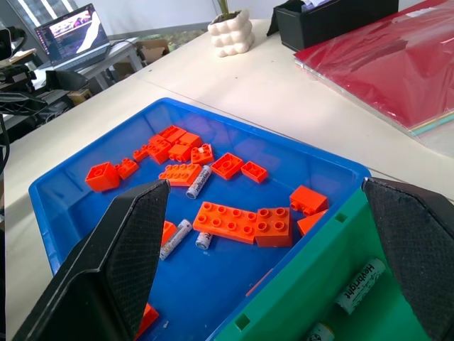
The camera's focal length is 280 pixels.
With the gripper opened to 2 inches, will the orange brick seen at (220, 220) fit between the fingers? Yes
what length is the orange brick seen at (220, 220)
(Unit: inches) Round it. Approx. 2 inches
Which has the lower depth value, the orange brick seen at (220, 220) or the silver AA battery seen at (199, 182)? The orange brick
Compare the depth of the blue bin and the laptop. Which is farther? The laptop
